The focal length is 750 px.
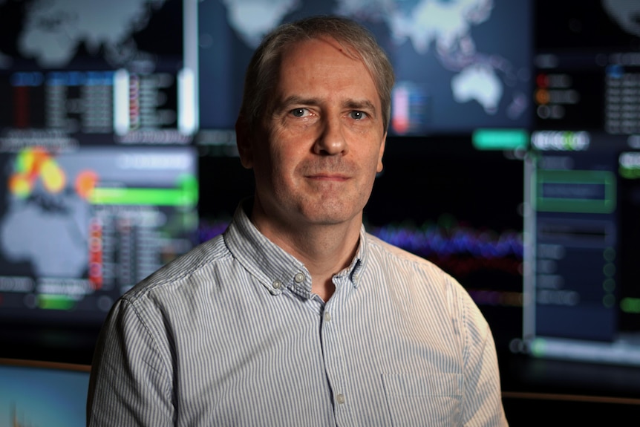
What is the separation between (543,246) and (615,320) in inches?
11.7

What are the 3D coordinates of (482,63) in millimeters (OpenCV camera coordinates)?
(499, -459, 2309)

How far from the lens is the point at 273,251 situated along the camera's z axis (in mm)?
1196

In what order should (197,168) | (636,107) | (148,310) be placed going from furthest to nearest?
1. (197,168)
2. (636,107)
3. (148,310)

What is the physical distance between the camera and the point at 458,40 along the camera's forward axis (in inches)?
92.0

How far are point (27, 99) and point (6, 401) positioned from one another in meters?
1.06

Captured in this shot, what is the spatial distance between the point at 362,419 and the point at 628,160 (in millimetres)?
1409

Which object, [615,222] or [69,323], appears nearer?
[615,222]

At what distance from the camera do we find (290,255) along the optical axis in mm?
1202

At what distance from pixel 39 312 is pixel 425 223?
144 cm

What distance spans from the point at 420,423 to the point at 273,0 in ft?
5.47

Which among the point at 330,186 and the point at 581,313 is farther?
the point at 581,313

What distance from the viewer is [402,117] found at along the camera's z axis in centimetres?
238

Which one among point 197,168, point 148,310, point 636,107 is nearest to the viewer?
point 148,310

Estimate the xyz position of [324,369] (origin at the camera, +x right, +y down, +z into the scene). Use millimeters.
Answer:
(6, 240, 1162)

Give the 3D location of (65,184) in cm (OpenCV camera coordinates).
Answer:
(-91, -10, 270)

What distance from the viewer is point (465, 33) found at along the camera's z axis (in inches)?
91.6

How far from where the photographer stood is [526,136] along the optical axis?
89.8 inches

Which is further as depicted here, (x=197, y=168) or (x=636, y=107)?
(x=197, y=168)

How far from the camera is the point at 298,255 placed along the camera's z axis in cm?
123

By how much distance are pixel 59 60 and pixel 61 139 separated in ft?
0.92

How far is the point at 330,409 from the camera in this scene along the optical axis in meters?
1.15

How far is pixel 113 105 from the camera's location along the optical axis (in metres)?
2.64
